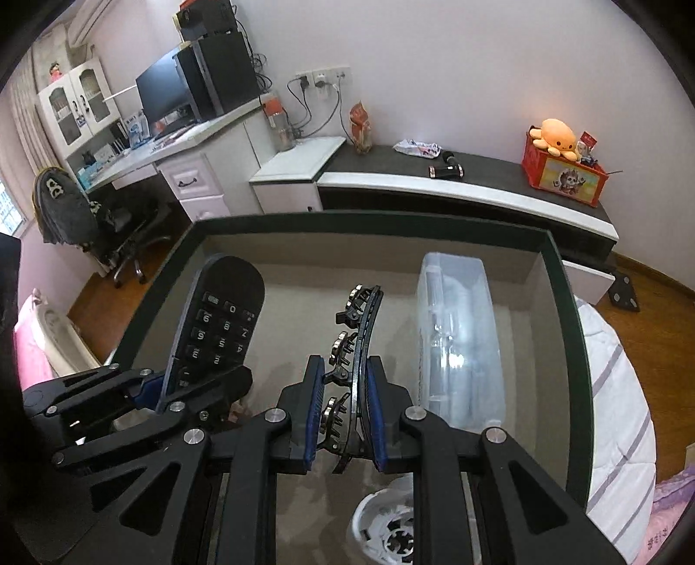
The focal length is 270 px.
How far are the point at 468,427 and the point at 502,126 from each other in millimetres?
1189

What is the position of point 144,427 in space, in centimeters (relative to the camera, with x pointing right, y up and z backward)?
(-7.2, -4.7, -6.9)

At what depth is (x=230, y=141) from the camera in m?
0.835

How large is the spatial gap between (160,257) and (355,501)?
196.0 centimetres

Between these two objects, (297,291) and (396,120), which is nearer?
(297,291)

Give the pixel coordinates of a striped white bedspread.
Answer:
(621, 413)

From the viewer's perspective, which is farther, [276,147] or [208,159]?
[276,147]

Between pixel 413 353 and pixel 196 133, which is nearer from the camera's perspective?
pixel 413 353

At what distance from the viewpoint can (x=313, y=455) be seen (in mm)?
73

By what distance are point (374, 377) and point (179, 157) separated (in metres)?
1.061

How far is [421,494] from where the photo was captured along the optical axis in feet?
0.164

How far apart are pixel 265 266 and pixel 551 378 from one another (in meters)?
0.230

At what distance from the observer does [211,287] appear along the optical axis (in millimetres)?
117

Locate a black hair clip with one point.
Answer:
(359, 330)

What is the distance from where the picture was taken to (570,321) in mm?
104

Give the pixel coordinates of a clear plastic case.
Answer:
(461, 330)

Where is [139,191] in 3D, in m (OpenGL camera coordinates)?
(-1.305, 0.686, -1.252)

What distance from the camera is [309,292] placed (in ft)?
0.677

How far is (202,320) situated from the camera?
0.380 ft

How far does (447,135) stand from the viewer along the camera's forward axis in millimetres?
920
